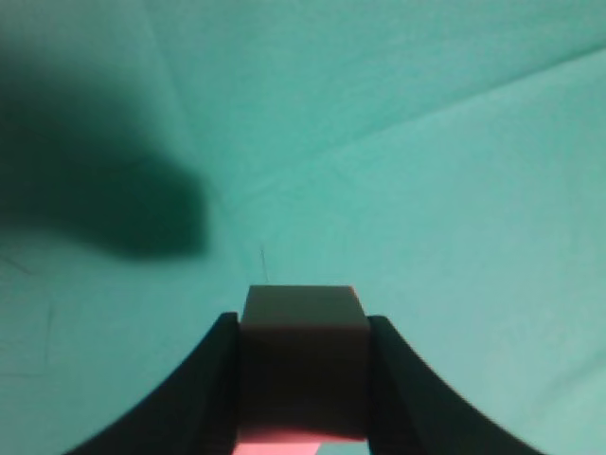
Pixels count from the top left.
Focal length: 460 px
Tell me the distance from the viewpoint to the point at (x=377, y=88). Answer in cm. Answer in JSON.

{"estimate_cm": 19.5}

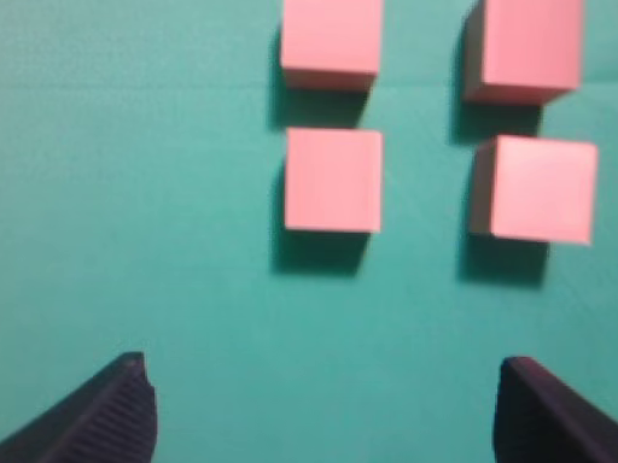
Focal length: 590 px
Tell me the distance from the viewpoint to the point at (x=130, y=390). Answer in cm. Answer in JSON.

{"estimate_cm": 10.5}

